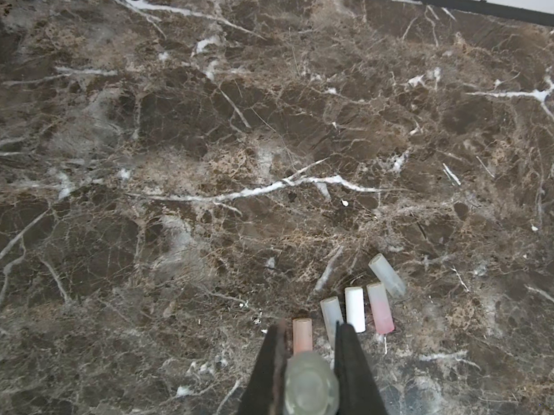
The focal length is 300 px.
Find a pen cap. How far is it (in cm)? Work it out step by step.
Location: (391, 280)
Edges: (373, 257), (404, 297)
Apparent size = √((404 − 373)² + (297 − 257)²) = 51 px
Real size ≈ 4.2 cm
Depth = focal length × real size ÷ apparent size = 300 × 4.2 ÷ 51 = 24.7 cm
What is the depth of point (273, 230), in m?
0.257
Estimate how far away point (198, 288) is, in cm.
23.6
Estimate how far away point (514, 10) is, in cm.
39.6
